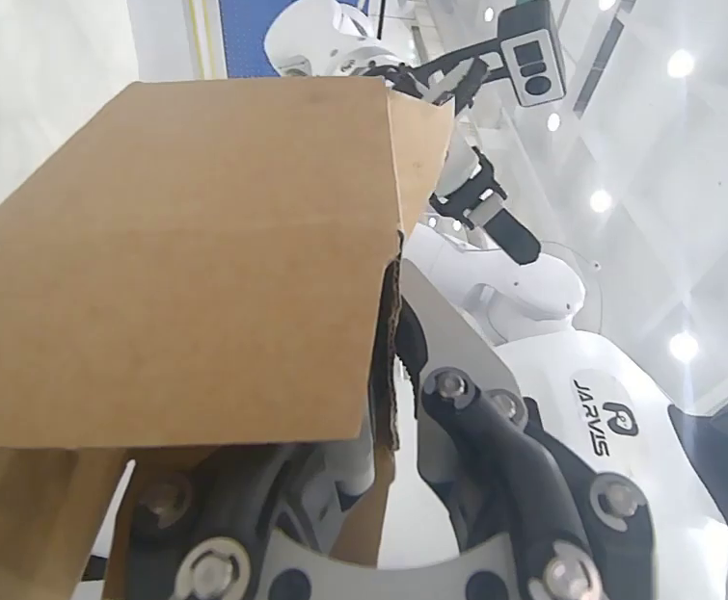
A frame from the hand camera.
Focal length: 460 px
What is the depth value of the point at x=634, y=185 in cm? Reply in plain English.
Its depth is about 498 centimetres.

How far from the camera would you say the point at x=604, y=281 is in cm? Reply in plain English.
Roughly 516 centimetres from the viewpoint.

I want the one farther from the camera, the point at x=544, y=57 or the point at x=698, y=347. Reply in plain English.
the point at x=698, y=347

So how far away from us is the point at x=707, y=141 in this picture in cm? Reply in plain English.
The depth is 418 centimetres.

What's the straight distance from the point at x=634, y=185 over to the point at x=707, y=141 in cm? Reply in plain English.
Close to 89 centimetres.

